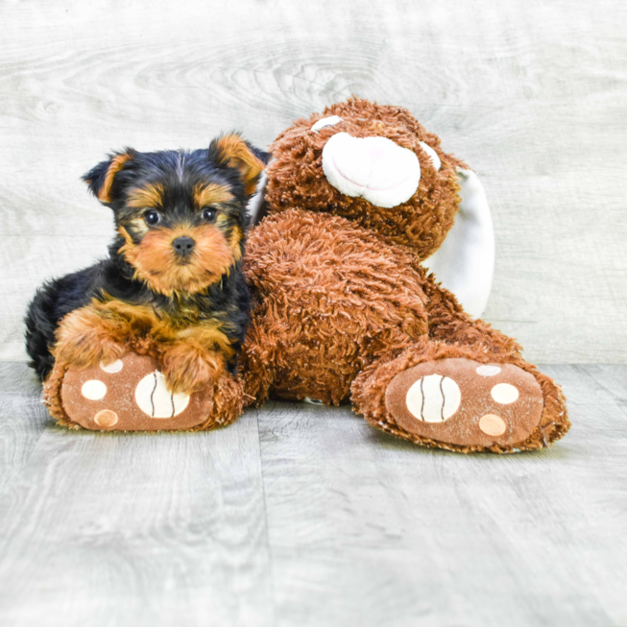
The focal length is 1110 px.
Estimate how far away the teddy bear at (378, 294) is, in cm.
77.5
